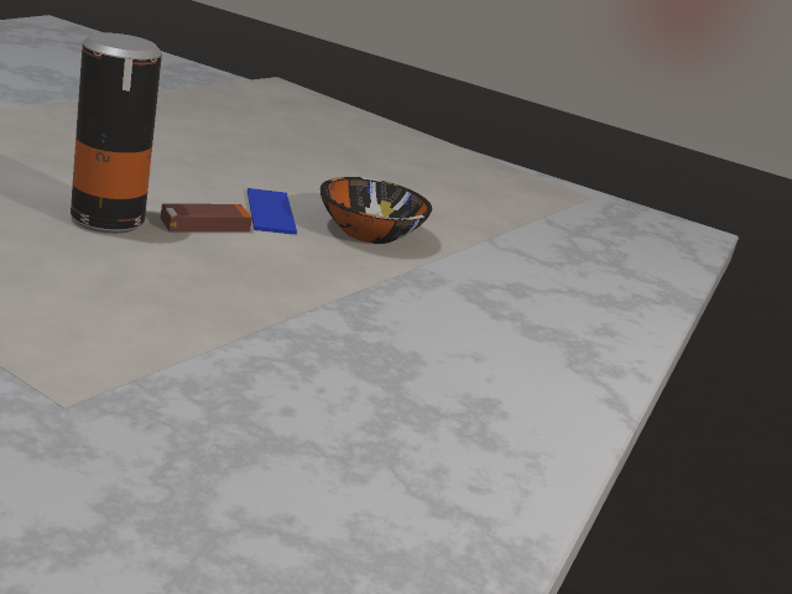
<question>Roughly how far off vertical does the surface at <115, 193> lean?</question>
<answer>around 0°</answer>
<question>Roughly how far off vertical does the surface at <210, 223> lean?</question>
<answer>around 1°</answer>
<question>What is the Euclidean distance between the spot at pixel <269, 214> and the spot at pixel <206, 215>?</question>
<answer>around 7 cm</answer>
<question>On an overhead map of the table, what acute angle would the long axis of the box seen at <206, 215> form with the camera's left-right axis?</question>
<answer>around 27°</answer>
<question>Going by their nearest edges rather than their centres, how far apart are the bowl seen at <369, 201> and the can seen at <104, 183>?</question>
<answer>around 14 cm</answer>
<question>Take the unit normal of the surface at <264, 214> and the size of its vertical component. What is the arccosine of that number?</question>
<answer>around 0°</answer>
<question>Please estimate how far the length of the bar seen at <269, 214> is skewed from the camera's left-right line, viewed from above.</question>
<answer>around 79°</answer>
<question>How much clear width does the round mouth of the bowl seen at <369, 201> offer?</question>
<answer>around 8 cm</answer>
